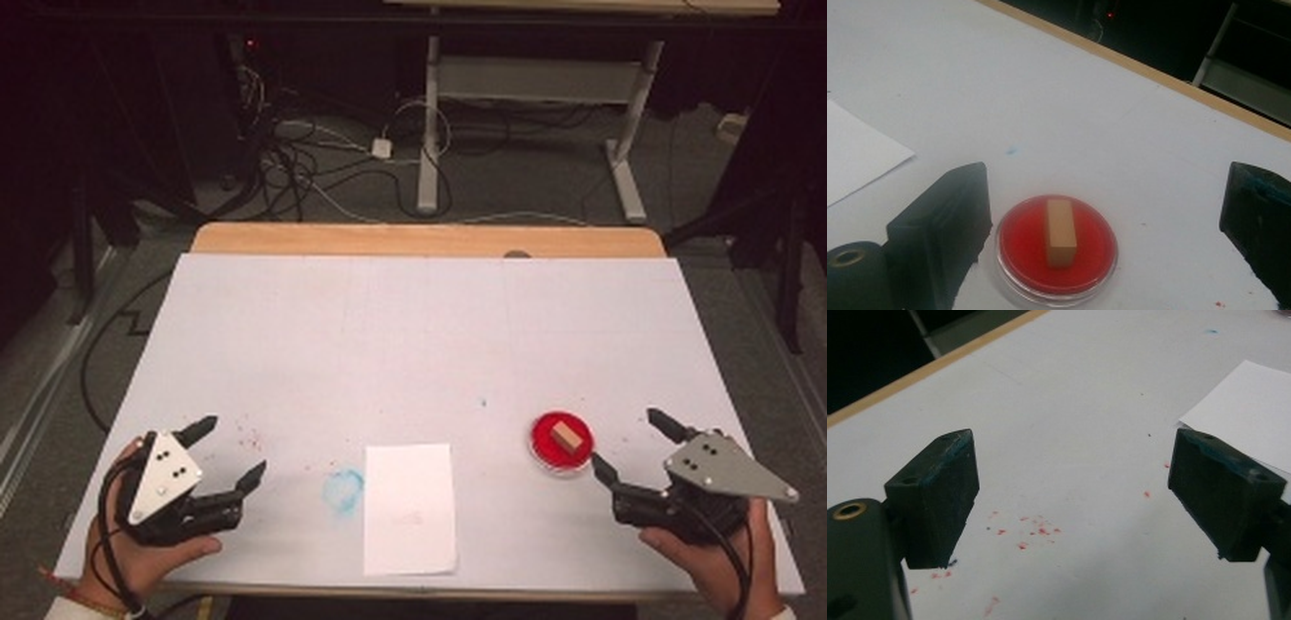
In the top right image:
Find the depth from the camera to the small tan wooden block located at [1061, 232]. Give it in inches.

Close to 7.1in.

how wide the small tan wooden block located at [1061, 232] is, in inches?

About 0.6in, judging by the image.

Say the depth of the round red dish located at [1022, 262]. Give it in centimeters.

18.7cm.

